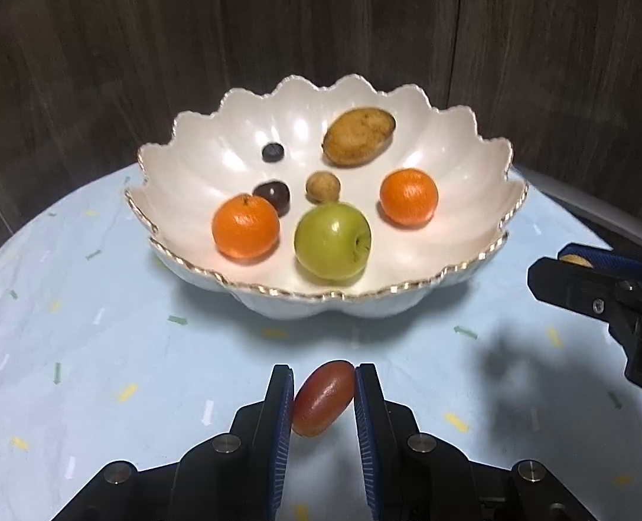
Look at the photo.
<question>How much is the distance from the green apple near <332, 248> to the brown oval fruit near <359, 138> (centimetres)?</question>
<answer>14.6cm</answer>
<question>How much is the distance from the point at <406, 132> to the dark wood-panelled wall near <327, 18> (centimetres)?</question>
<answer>25.0cm</answer>
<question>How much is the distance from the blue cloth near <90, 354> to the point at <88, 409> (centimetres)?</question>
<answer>4.1cm</answer>
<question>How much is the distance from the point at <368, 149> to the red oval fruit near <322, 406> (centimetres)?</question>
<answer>25.6cm</answer>
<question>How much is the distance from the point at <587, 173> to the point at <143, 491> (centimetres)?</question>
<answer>54.0cm</answer>
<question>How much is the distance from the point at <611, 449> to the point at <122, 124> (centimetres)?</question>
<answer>62.7cm</answer>
